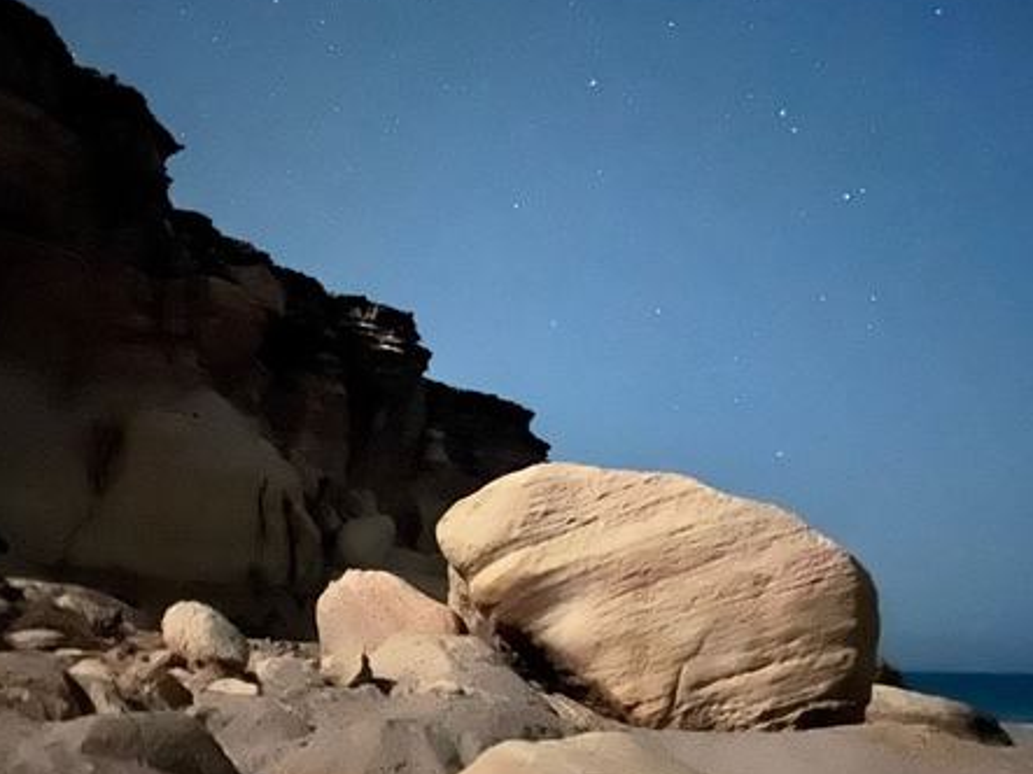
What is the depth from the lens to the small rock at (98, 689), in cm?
382.0
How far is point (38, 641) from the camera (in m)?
4.789
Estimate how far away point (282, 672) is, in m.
4.902
